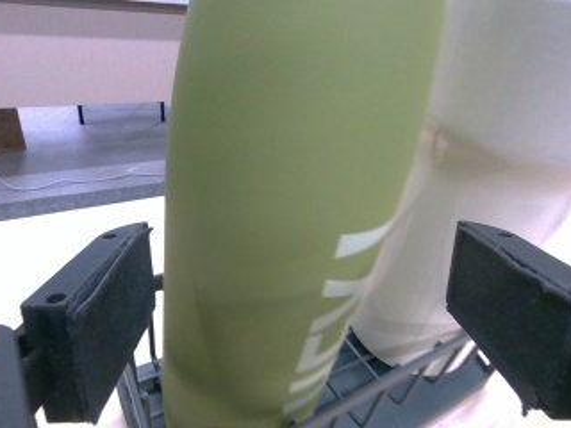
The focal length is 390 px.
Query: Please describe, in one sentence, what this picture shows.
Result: A green cylindrical container with white markings stands beside a whitish one in a dark rack or basket, with two dark gripper fingers on either side.
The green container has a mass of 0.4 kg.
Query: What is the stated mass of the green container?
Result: The stated mass of the green container is 0.4 kg.
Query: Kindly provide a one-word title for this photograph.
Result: Containers
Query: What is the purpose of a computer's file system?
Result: A file system organizes how data is stored on and retrieved from a storage device.
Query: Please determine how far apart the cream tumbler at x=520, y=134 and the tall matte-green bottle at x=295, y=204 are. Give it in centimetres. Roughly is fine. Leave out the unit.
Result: 10
